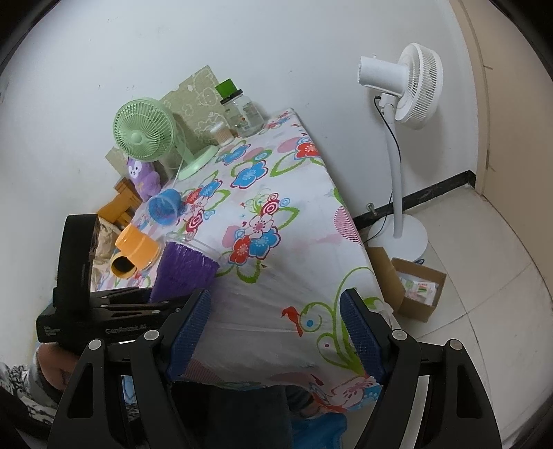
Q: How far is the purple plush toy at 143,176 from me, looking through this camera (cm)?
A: 68.6 centimeters.
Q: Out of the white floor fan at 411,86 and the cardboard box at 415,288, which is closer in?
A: The white floor fan.
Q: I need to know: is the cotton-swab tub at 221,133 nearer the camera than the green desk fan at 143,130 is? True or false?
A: False.
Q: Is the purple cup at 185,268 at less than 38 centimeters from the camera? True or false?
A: True.
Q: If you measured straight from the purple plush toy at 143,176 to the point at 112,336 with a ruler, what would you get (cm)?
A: 76.0 centimeters.
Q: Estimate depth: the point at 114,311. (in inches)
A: 5.5 inches.
